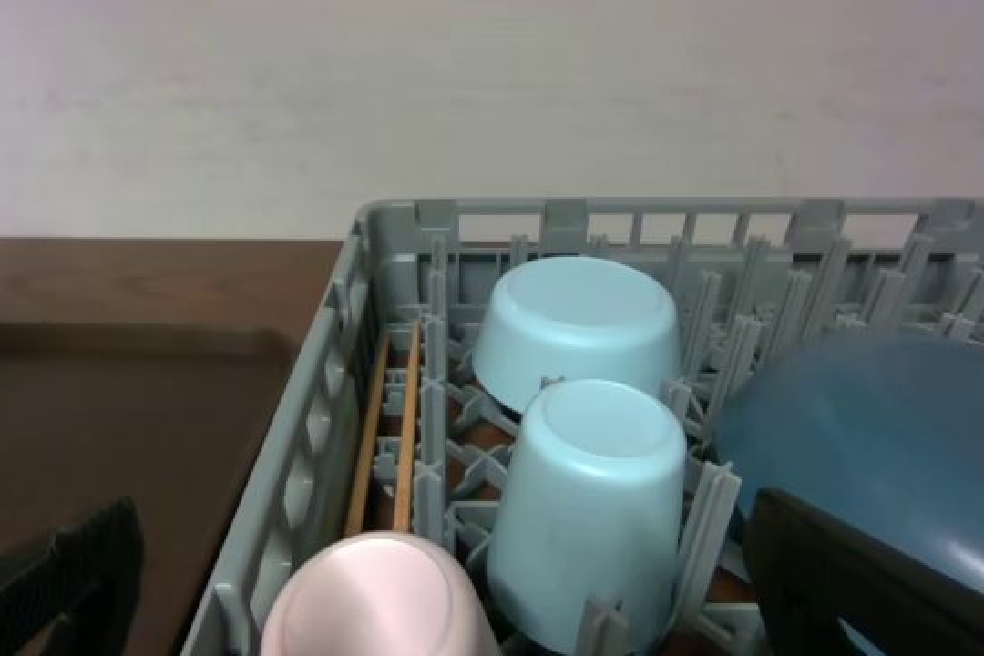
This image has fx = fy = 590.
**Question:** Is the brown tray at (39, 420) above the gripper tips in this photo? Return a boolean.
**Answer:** true

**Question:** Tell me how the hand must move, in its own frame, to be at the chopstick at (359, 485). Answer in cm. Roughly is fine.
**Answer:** left by 4 cm, down by 13 cm and forward by 17 cm

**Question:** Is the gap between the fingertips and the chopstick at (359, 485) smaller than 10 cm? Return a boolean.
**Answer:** false

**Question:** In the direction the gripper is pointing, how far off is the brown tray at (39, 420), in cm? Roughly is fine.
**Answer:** 24 cm

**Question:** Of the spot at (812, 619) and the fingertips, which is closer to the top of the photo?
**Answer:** the fingertips

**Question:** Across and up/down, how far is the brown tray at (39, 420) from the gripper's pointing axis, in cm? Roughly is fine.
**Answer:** left by 26 cm and down by 14 cm

